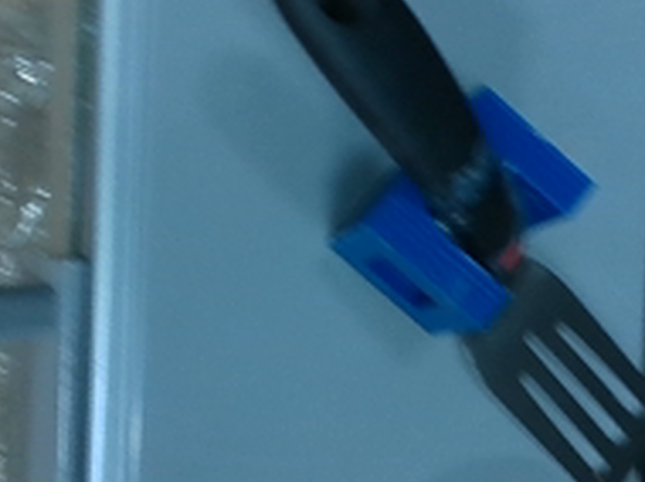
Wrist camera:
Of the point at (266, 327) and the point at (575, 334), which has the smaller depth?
the point at (266, 327)

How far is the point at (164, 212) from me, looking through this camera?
267mm

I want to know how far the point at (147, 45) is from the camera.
263mm

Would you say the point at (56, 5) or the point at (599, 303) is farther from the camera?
the point at (599, 303)

